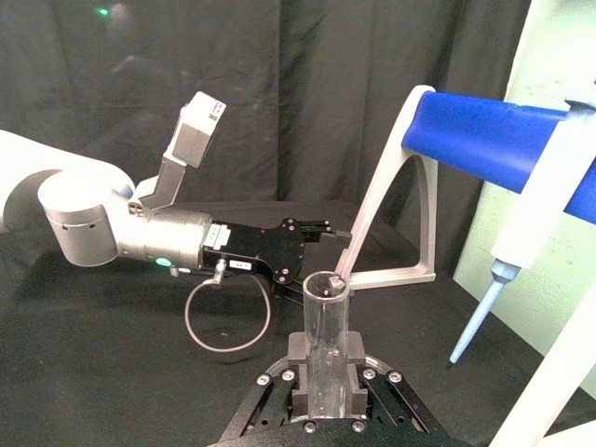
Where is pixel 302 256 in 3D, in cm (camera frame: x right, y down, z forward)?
(0.5, 3.2, 36.3)

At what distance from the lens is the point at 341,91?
0.760 meters

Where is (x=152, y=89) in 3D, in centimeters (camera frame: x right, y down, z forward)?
(-27.4, -25.4, 68.9)

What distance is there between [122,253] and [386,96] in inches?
24.86

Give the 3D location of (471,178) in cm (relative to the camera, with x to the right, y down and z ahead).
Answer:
(41.0, -10.8, 85.9)

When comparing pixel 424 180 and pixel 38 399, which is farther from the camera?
pixel 424 180

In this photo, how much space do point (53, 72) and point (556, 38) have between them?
930 mm

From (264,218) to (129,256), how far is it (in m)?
0.400

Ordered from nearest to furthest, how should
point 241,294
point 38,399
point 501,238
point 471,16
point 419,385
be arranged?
point 501,238 < point 38,399 < point 419,385 < point 241,294 < point 471,16

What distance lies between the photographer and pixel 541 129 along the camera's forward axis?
0.945 ft

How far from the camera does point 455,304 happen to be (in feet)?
1.691

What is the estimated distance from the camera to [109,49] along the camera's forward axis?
648 mm

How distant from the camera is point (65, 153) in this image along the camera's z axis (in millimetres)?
393

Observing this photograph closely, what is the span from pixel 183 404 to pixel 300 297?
14.2 centimetres

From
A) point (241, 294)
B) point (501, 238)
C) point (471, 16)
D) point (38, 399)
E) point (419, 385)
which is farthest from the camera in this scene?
point (471, 16)

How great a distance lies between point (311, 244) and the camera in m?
0.648

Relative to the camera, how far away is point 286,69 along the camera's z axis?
0.724 metres

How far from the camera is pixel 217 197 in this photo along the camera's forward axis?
0.811 m

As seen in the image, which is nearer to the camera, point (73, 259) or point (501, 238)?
point (501, 238)

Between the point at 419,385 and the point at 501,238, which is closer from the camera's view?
the point at 501,238

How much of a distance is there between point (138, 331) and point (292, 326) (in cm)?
17.5

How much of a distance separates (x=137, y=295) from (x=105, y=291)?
4.2cm

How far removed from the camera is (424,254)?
0.564 meters
